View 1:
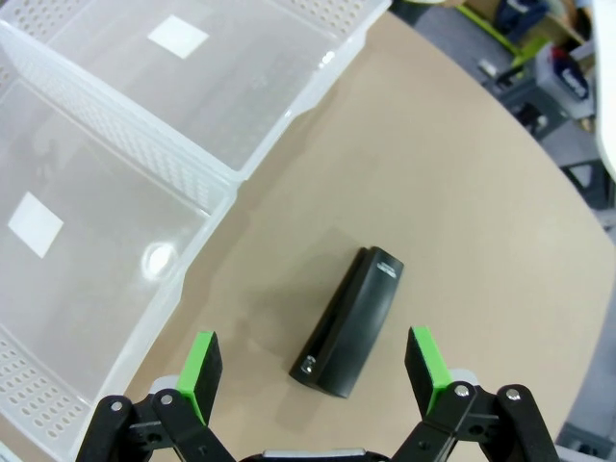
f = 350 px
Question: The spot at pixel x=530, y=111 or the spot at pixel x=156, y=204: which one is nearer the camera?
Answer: The spot at pixel x=156, y=204.

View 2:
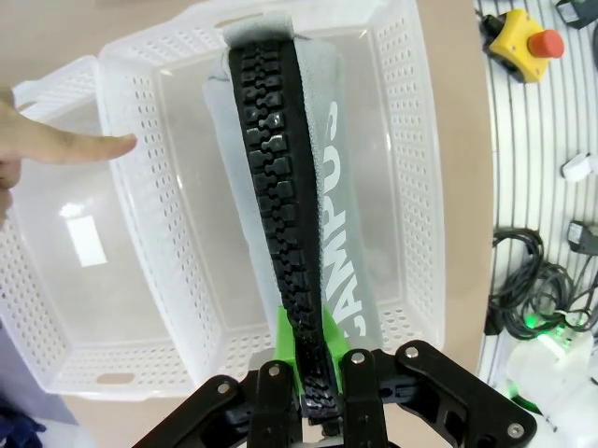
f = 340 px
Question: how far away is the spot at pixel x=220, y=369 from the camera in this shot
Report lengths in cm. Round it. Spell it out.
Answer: Twenty-nine centimetres.

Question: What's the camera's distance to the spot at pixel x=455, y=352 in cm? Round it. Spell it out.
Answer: Thirty-six centimetres.

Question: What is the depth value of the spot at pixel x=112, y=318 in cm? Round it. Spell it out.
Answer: Thirty-three centimetres.

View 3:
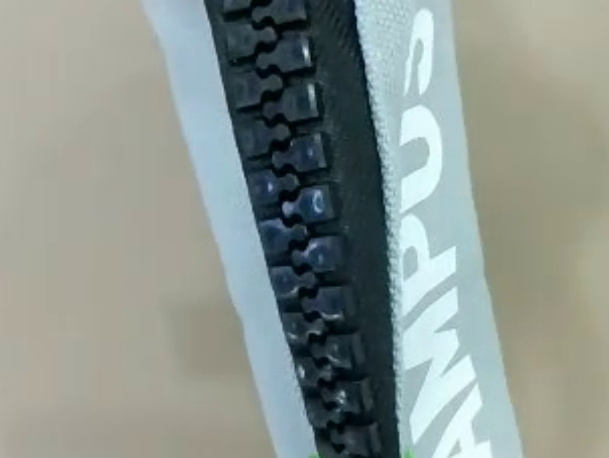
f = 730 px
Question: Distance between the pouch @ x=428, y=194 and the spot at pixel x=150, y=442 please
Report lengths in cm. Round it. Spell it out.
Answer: Sixteen centimetres.

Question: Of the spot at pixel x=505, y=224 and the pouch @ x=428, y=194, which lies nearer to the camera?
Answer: The pouch @ x=428, y=194.

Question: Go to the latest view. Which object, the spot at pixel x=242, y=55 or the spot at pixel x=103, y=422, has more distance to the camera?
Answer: The spot at pixel x=103, y=422.

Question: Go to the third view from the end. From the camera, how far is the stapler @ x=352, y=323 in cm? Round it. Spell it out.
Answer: Twenty-three centimetres.

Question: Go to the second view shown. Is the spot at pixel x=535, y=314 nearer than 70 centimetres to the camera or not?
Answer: Yes.

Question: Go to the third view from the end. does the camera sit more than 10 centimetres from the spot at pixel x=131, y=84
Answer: Yes.

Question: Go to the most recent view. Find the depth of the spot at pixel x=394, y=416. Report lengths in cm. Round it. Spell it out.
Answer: Twelve centimetres.

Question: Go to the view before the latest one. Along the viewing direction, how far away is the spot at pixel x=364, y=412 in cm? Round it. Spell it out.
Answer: Eight centimetres.

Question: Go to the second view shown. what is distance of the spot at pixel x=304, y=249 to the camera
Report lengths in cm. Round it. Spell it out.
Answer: Twelve centimetres.

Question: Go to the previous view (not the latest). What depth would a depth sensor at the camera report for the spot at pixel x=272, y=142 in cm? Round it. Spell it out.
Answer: Eleven centimetres.

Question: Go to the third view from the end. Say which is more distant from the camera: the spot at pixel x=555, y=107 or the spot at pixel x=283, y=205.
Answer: The spot at pixel x=555, y=107.

